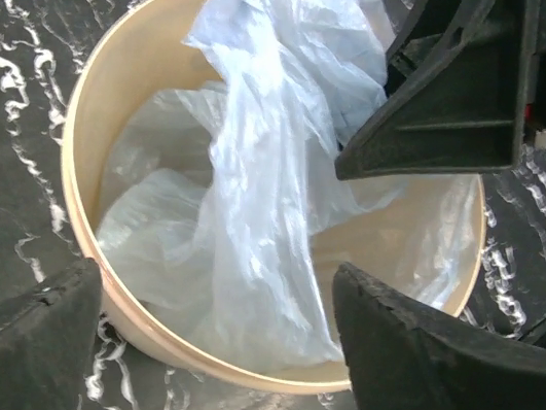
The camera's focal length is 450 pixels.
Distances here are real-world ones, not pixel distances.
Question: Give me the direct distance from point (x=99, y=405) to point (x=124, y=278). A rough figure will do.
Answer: about 189mm

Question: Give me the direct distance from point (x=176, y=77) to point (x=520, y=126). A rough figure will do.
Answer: about 203mm

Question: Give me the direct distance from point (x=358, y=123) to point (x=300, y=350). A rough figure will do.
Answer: about 117mm

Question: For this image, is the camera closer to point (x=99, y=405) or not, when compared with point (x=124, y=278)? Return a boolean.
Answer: false

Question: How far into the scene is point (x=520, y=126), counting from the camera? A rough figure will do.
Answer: about 204mm

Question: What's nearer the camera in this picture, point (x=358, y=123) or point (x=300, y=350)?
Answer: point (x=300, y=350)

